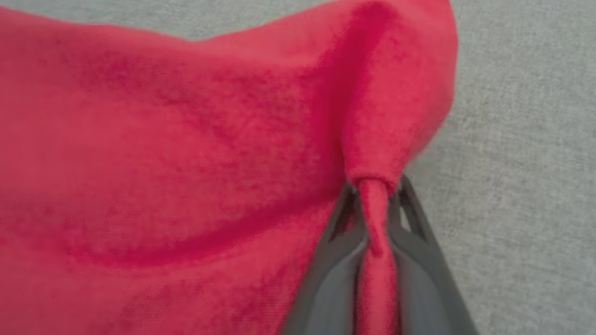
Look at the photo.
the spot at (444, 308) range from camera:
6.1 centimetres
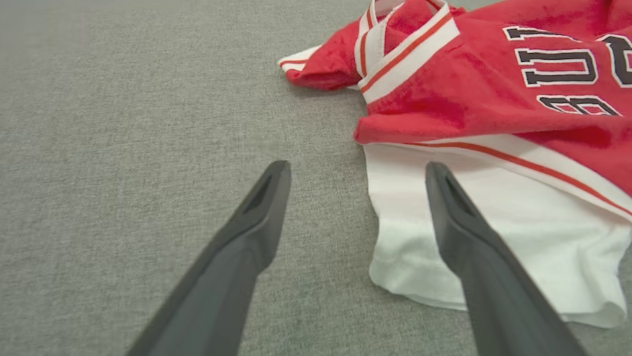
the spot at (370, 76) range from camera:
17.7 centimetres
